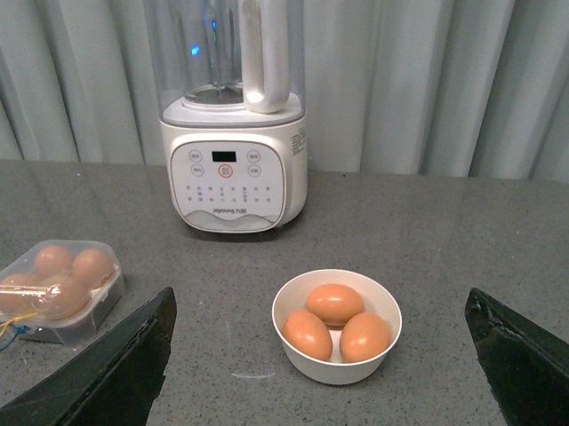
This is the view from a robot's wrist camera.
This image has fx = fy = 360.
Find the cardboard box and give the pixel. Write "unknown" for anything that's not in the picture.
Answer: unknown
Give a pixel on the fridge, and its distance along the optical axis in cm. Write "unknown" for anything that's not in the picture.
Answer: unknown
Is the round cream bowl located at <337, 356> still farther away than 36 cm along the line the tool tip is pointing? Write "unknown" for anything that's not in the picture.
Answer: No.
